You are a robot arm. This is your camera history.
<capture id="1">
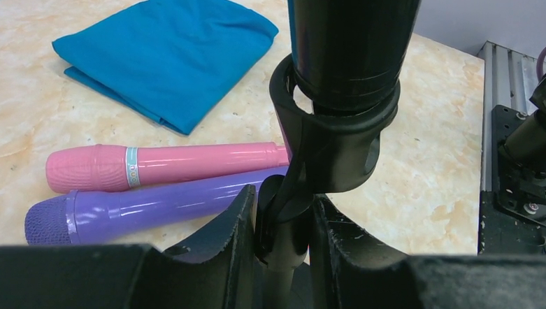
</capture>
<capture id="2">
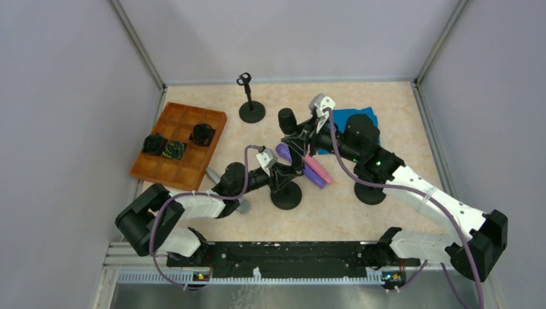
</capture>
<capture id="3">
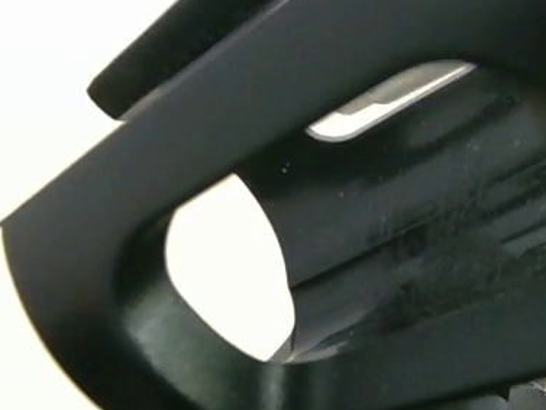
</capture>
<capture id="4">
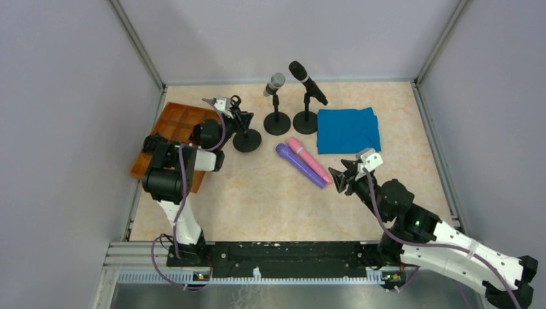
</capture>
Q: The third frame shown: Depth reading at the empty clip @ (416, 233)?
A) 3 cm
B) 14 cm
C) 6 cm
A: C) 6 cm
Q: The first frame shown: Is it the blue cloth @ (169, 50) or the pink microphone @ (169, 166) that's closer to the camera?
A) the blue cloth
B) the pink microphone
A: B) the pink microphone
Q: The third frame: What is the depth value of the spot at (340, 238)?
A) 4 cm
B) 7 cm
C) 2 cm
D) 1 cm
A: B) 7 cm
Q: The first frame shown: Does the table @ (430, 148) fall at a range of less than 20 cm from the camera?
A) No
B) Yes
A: A) No
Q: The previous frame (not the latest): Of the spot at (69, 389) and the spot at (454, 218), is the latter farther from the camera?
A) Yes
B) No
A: B) No
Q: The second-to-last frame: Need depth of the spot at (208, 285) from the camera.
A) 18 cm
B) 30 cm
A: B) 30 cm
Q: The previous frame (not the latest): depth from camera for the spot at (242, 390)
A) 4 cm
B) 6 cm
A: B) 6 cm
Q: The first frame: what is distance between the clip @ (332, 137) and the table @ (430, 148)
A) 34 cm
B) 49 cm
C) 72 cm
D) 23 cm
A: A) 34 cm
